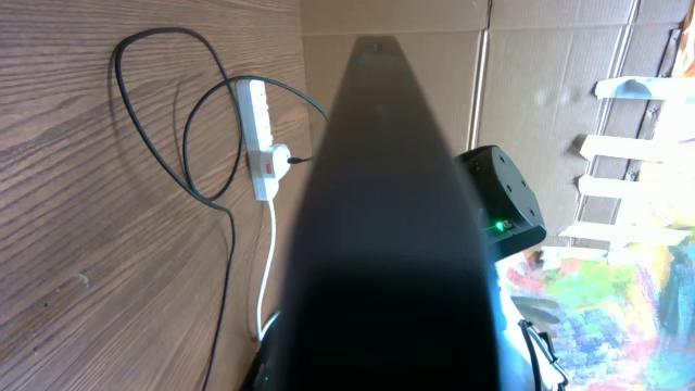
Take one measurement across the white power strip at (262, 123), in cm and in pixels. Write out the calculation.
Physical span ≈ 19.3 cm
Endpoints: (254, 80), (276, 193)
Span in the image = sqrt((276 - 254)^2 + (193 - 80)^2) = 115 px
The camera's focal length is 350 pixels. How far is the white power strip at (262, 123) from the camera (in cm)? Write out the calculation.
Distance = focal length * physical span / span in the image = 350 * 19.3 / 115 = 58.7 cm
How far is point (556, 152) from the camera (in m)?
0.899
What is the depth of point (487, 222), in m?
0.214
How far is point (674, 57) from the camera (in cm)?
77.8
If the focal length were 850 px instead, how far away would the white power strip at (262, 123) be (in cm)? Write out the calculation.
Distance = focal length * physical span / span in the image = 850 * 19.3 / 115 = 142.7 cm
